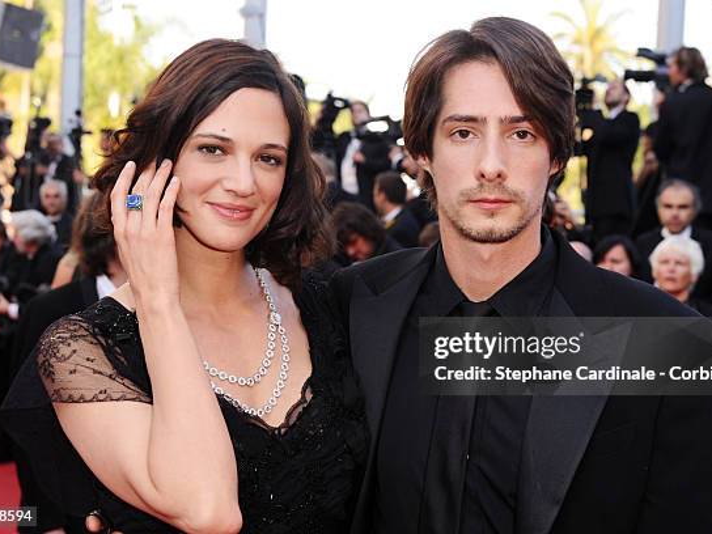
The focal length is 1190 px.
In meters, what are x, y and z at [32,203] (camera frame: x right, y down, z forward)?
(-3.34, -0.65, 12.19)

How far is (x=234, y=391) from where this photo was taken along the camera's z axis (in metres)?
2.59

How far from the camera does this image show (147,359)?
2356 millimetres

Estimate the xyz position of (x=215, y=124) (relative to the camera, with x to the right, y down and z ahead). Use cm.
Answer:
(-30, -30, 252)

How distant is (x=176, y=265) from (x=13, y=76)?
32437 mm

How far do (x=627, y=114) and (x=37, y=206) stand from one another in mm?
6352

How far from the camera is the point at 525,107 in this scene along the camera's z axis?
258 centimetres

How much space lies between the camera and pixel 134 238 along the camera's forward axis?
236 cm

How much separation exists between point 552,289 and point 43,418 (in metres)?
1.15

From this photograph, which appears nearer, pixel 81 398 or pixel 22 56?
pixel 81 398

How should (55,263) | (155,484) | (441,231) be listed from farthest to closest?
1. (55,263)
2. (441,231)
3. (155,484)

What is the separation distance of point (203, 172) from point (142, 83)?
33.1 m

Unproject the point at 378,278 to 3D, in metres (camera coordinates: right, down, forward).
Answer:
(0.05, 0.03, 2.83)

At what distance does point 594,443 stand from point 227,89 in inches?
41.9

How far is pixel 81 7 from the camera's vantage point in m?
13.8

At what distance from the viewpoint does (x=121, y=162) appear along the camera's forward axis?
2617mm

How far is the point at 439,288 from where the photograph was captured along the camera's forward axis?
269cm

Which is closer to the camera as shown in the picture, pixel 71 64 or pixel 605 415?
pixel 605 415

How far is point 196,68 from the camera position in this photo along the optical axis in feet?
8.39

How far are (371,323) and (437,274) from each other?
191mm

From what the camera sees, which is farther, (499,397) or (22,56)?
(22,56)

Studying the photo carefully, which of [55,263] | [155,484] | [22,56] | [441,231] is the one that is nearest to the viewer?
[155,484]

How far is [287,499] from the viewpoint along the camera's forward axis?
2.54m
